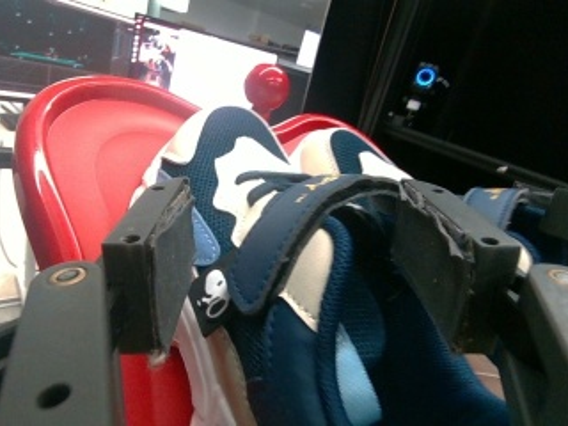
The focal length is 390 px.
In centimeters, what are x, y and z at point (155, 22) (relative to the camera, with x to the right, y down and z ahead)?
(-51.1, -75.8, 150.4)

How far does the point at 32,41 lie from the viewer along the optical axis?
1.22m

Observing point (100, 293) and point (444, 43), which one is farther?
point (444, 43)

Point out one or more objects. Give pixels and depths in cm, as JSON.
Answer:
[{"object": "red knob", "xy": [267, 84], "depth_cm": 25.9}]

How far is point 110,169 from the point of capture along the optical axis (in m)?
0.20

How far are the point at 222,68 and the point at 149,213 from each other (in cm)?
183.6

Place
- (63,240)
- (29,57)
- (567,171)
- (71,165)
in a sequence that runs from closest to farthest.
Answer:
(63,240) → (71,165) → (567,171) → (29,57)

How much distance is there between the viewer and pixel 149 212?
3.43 inches

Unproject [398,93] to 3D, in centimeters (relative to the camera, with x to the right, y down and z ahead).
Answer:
(40.6, -42.6, 138.1)

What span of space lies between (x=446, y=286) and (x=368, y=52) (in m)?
1.38

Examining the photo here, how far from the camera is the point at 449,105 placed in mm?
1347

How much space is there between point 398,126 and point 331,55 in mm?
356

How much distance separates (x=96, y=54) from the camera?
4.569 feet

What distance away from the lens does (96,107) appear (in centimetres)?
21.5

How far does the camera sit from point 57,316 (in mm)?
60

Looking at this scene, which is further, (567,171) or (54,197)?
(567,171)

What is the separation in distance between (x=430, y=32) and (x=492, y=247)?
1.43 meters

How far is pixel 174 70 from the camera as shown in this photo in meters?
1.63
